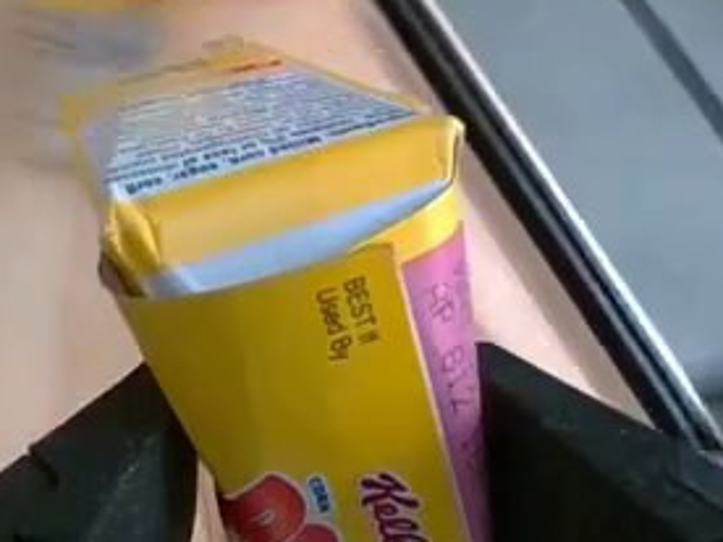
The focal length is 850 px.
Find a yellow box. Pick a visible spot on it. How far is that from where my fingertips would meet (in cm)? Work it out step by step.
Where the fingertips would meet: at (345, 375), depth ≈ 10.9 cm
Yellow box: at (271, 168), depth ≈ 7.7 cm
Ahead = object depth − fingertip depth = 7.7 − 10.9 = -3.2 cm
Right of the fingertips ≈ -1.0 cm
Down from the fingertips ≈ -2.4 cm
Total distance = √(ahead² + right² + down²) = √((-3.2)² + (-1.0)² + (-2.4)²) = 4.1 cm
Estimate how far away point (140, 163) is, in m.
0.085
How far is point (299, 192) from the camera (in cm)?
7.5
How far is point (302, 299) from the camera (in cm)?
7.4
